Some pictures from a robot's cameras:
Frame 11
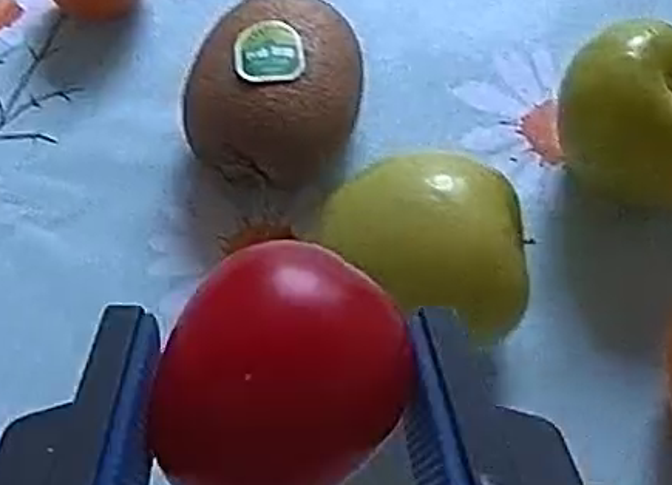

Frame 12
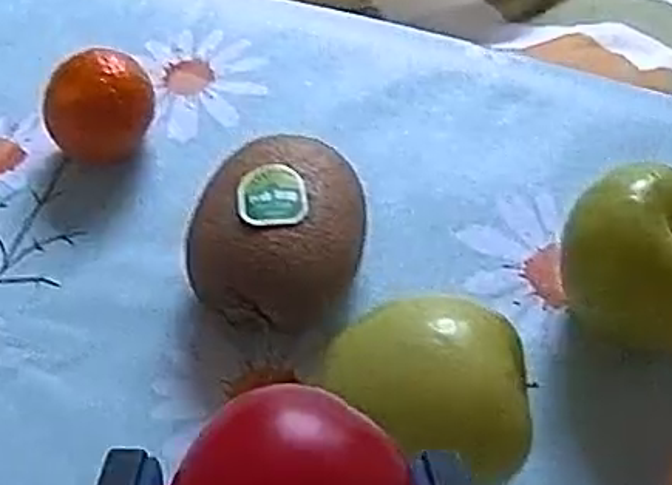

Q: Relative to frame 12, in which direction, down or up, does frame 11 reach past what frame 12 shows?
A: down
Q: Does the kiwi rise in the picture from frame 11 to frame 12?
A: no
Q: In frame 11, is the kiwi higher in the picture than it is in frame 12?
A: yes
